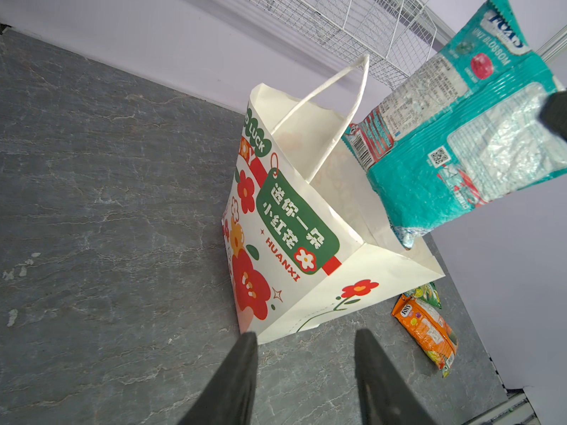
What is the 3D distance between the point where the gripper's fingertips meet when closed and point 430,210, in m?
0.155

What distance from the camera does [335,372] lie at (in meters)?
0.406

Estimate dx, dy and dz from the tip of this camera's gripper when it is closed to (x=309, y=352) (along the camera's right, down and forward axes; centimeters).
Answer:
(3.9, 17.2, 31.1)

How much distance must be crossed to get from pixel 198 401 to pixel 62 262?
1.225ft

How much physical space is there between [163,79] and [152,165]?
0.258 meters

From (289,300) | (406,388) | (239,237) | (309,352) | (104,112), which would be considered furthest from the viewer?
(104,112)

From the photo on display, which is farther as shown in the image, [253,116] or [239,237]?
[239,237]

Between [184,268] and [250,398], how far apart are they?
33.5 centimetres

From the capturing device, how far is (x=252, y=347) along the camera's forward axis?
8.6 centimetres

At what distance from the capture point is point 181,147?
0.509 m

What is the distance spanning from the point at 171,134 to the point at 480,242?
931 millimetres

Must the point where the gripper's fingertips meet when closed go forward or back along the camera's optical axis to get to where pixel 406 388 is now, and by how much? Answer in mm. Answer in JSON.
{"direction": "back", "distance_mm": 31}

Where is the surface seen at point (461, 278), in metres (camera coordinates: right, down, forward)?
(0.606, 0.208, 0.763)

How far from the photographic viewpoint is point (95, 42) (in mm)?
527

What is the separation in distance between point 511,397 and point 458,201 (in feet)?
2.465

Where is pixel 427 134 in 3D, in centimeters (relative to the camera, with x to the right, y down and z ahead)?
(11.7, -5.9, 18.3)

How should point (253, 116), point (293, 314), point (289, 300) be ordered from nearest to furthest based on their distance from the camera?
1. point (253, 116)
2. point (289, 300)
3. point (293, 314)

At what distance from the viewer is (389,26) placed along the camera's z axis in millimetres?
544

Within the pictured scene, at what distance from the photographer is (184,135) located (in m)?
0.529

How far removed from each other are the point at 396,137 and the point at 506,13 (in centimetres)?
10.2

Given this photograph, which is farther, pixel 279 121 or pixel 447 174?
pixel 279 121

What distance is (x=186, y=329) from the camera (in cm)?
35.0

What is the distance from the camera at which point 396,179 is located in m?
0.202

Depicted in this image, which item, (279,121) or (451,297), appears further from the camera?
(451,297)

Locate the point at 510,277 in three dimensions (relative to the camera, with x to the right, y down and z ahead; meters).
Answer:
(0.670, 0.179, 0.649)

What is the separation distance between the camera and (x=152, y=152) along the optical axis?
47.2cm

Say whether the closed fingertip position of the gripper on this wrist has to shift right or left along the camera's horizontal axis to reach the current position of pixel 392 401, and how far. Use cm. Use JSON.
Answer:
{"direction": "right", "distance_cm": 2.1}
